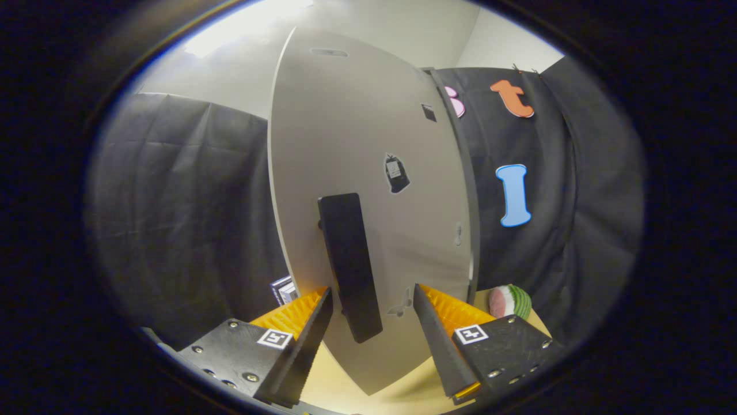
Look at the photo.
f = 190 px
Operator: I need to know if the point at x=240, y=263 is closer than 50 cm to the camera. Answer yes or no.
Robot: No
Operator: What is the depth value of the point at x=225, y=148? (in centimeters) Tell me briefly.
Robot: 66.8 cm or so.
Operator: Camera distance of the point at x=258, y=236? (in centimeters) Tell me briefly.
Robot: Maybe 87.8 cm.
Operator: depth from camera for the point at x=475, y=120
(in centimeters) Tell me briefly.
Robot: The depth is 64.4 cm.
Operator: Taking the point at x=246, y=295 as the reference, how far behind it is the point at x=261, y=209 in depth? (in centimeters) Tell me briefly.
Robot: The gap is 20.0 cm.
